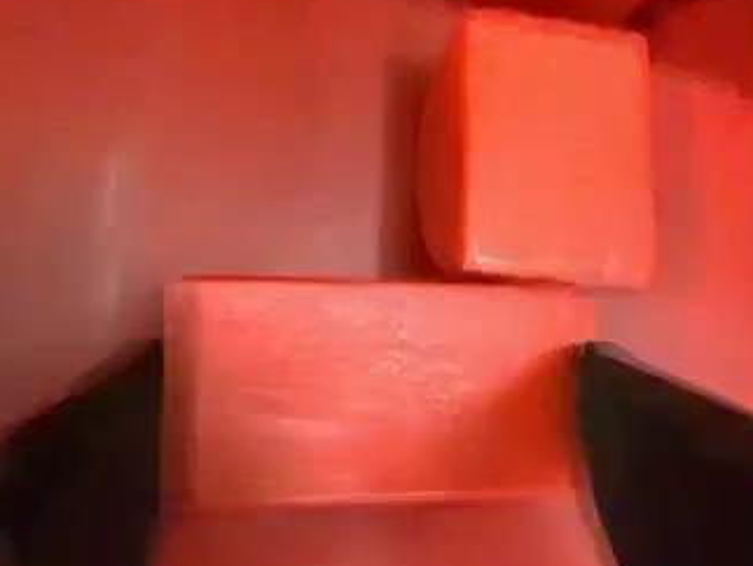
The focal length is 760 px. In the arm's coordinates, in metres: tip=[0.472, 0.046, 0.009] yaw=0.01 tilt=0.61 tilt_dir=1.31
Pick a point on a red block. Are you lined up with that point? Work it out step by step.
Red block: at (370, 410)
Going straight down, the gripper lands at: (371, 375)
Offset right in the image ≈ -0.004 m
Offset up in the image ≈ -0.005 m
Image right, in the arm's axes = (cos(yaw), sin(yaw)) = (cos(0.01), sin(0.01)) = (1.000, 0.010)
Image up, in the arm's axes = (-sin(yaw), cos(yaw)) = (-0.010, 1.000)
Move = offset right · image right + offset up · image up = -0.004 · (1.000, 0.010) + (-0.005) · (-0.010, 1.000) = (-0.004, -0.005) m
Goal = tip + move = (0.472, 0.046) + (-0.004, -0.005) = (0.468, 0.041) m
Distance to move = √((-0.004)² + (-0.005)²) = 0.006 m
Lined up (within 0.02 m)? 0.006 < 0.02, so yes
